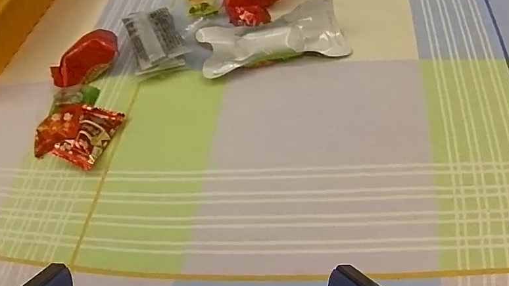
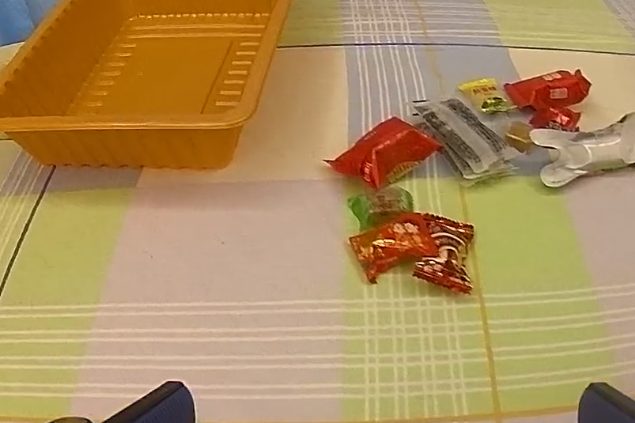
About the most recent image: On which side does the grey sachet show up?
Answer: right
